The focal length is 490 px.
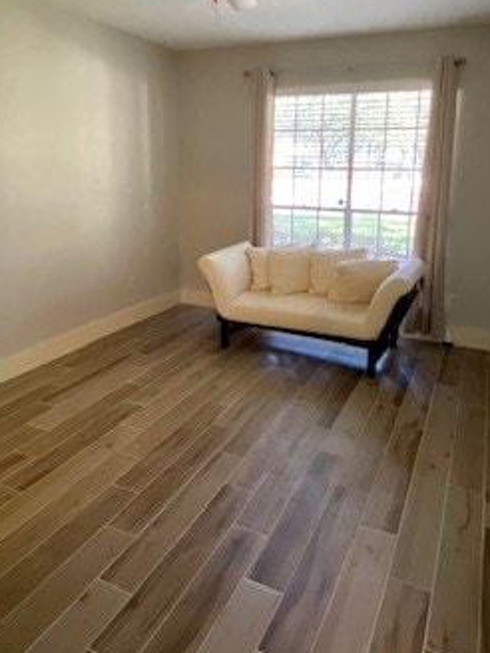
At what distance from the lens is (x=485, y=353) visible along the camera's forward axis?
395cm

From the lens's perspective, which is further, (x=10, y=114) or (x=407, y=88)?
(x=407, y=88)

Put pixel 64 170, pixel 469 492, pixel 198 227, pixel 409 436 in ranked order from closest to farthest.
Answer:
pixel 469 492 < pixel 409 436 < pixel 64 170 < pixel 198 227

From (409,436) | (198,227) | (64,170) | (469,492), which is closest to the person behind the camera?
(469,492)

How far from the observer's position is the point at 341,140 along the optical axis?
4.13 metres

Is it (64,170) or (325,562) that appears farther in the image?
(64,170)

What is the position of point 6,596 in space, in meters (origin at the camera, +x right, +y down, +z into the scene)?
(-0.82, 0.90, 1.82)

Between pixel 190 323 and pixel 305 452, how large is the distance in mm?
2232

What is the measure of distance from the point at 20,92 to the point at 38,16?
21.7 inches

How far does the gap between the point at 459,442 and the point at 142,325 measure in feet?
9.32

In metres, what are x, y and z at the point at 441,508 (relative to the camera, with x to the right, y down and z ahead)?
(0.86, 0.77, 2.28)

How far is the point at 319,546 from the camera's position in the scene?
2068mm

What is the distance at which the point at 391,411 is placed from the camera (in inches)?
121

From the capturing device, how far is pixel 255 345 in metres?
4.06

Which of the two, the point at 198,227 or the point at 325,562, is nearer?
the point at 325,562

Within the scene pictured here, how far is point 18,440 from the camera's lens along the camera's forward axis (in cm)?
272

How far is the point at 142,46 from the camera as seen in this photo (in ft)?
13.2

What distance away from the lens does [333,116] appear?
411cm

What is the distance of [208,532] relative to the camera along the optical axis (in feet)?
6.93

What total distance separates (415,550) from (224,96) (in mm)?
3989

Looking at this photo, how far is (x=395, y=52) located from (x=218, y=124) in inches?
67.9

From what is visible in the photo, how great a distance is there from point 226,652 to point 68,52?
3689 millimetres

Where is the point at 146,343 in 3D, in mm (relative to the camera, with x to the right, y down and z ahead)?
(-823, 98, 4097)
